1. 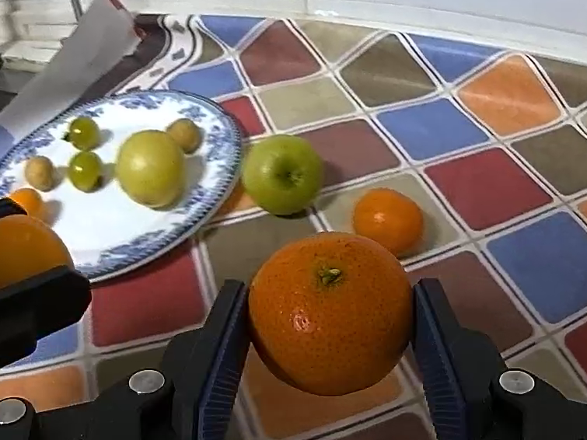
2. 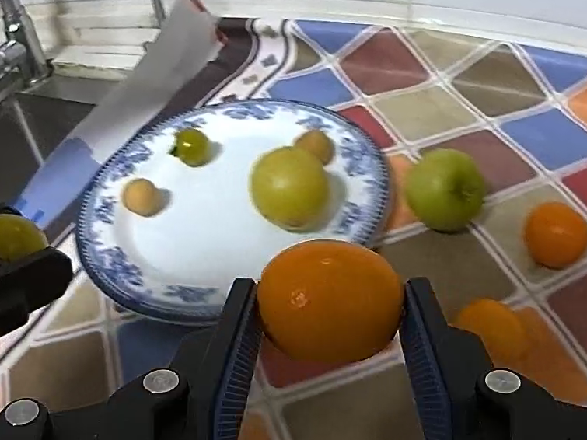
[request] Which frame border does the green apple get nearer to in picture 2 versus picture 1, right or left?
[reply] Right
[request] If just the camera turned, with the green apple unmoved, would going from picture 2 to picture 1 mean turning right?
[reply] Yes
